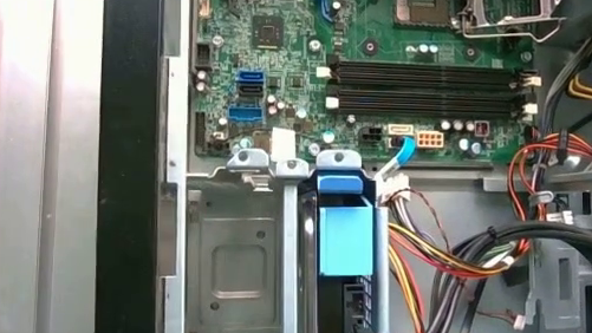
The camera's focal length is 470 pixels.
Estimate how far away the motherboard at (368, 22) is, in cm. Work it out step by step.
Physical size ≈ 23.2 cm
Edge pixels: (196, 16), (525, 28)
Size in pixels = √((525 - 196)² + (28 - 16)²) = 329 px
Depth = focal length × physical size / size in pixels = 470 × 23.2 / 329 = 33.1 cm
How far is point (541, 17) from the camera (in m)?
0.33
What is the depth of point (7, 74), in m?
0.31
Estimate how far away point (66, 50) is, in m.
0.32
